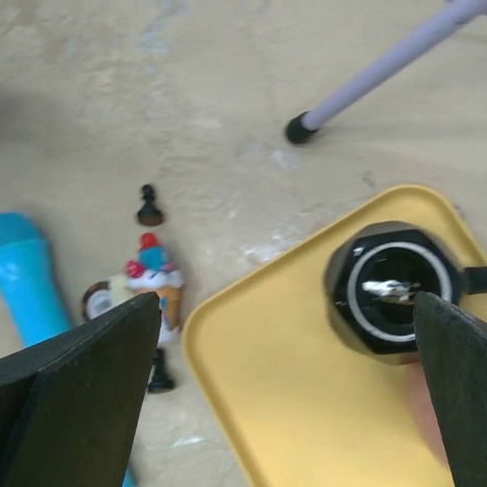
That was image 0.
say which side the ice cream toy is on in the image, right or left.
left
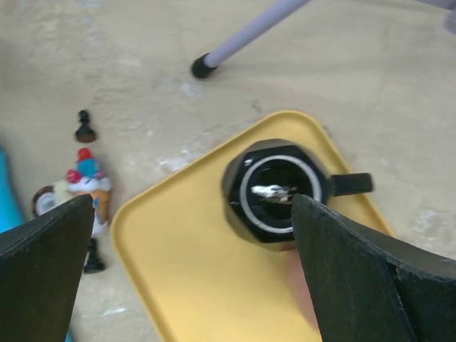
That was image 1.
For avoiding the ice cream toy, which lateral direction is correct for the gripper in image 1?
right
